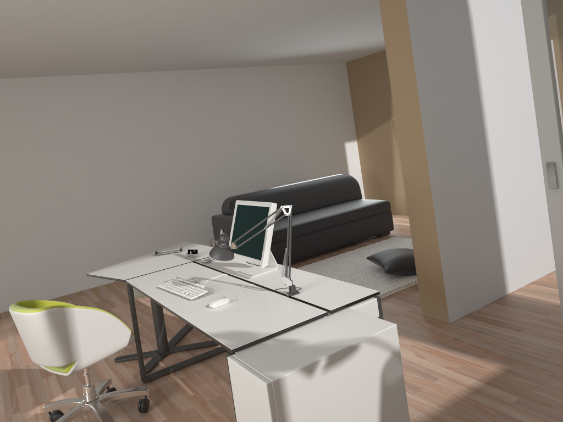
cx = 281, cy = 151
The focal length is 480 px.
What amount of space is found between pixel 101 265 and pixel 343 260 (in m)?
3.00

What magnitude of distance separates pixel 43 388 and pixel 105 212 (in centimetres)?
290

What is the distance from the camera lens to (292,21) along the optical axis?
4801mm

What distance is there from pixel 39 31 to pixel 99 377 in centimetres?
270

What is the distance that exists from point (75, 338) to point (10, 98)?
13.1 feet

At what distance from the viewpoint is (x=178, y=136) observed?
6.65 m

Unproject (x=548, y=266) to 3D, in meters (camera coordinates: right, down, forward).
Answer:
(2.31, 1.00, 4.20)

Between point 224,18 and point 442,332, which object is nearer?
point 442,332

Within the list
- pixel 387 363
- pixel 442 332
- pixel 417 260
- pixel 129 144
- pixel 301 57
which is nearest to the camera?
pixel 387 363

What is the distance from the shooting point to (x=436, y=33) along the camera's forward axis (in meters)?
3.58

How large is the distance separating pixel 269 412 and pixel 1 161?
5045mm

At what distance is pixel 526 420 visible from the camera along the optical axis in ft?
7.53

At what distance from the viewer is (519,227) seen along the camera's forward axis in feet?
13.1

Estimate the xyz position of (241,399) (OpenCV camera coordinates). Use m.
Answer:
(-0.15, 0.94, 1.82)

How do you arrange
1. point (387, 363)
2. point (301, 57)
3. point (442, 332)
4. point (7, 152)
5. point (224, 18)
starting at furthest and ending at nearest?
point (301, 57), point (7, 152), point (224, 18), point (442, 332), point (387, 363)

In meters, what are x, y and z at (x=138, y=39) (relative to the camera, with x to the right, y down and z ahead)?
(-1.37, -1.07, 4.64)

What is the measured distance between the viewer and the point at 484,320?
11.3 ft

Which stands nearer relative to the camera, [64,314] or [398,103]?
[64,314]

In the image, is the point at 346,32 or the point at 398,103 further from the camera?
the point at 346,32

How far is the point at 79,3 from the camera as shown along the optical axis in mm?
3391

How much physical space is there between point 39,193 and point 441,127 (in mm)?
4616

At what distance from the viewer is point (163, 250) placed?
4077 mm

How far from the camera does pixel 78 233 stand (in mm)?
5904
